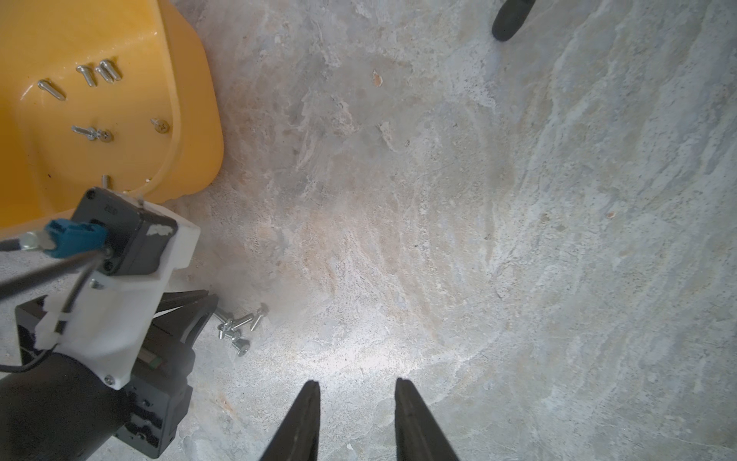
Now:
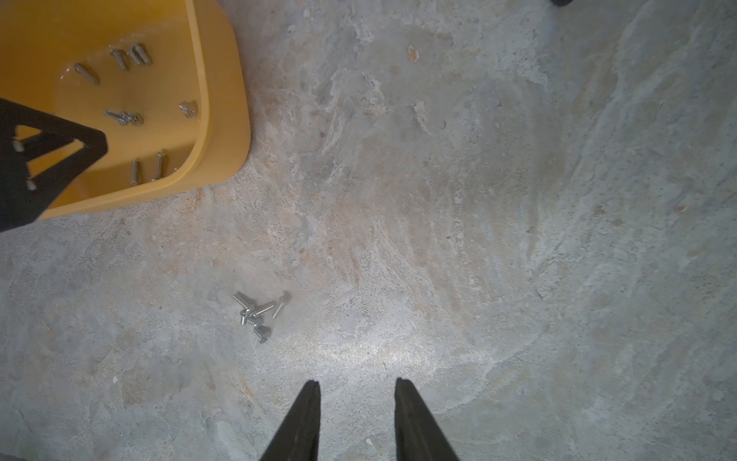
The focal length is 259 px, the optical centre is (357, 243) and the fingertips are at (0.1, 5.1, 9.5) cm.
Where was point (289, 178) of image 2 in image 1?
[264, 193]
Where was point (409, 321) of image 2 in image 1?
[383, 326]
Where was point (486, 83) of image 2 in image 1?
[443, 106]
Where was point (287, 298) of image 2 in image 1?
[265, 310]
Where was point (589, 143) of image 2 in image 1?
[533, 159]
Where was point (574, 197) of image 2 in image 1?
[523, 206]
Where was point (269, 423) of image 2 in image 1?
[249, 437]
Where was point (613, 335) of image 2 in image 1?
[563, 329]
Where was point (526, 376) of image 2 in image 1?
[491, 371]
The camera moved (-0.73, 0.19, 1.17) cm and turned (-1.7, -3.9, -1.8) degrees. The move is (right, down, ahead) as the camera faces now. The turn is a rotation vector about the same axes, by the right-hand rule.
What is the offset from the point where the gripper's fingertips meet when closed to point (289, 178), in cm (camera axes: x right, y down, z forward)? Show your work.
In image 1: (264, 193)
Lens distortion: small
With the camera's turn undone = (264, 193) rotated by (1.7, 3.9, 1.8) degrees = (285, 184)
Disparity in y = 184 − 178 = 6 px, too small to triangulate
Depth ≈ 23.1 cm
Right of the camera ≈ -6.1 cm
Down from the camera ≈ -5.4 cm
From the fingertips = (right, down, depth) − fingertips = (-6.1, -5.4, 23.1) − (0.1, 5.1, 9.5) = (-6.2, -10.5, 13.6) cm
Between the fingers? no
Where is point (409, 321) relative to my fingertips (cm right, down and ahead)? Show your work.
In image 1: (383, 326)
Lens distortion: small
With the camera's turn undone = (383, 326) rotated by (1.7, 3.9, 1.8) degrees = (398, 319)
Disparity in x = 398 − 409 = -11 px
Pixels from centre = 398 − 357 = 41 px
Depth = (focal length × move right − pixels from centre × move ahead) ÷ disparity = (259 × (-0.73) − 41 × 1.17) ÷ (-11) = (-189.07 − 47.97) ÷ (-11) = -237.04 ÷ (-11) = 21.5 cm
Right of the camera ≈ 4.3 cm
Down from the camera ≈ 6.0 cm
From the fingertips = (right, down, depth) − fingertips = (4.3, 6.0, 21.5) − (0.1, 5.1, 9.5) = (4.2, 0.9, 12.0) cm
Between the fingers? no
